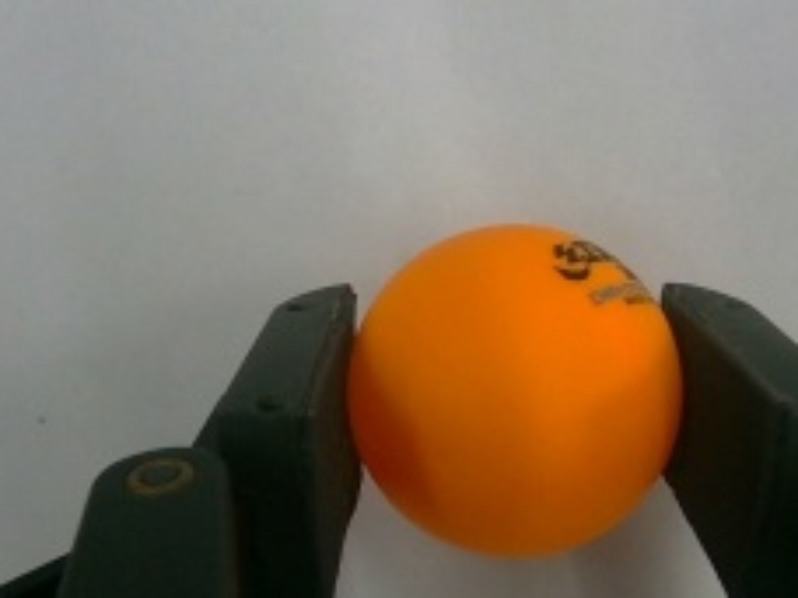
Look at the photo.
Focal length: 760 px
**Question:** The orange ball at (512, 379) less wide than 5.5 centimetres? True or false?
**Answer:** True.

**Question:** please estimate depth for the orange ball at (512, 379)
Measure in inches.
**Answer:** 3.3

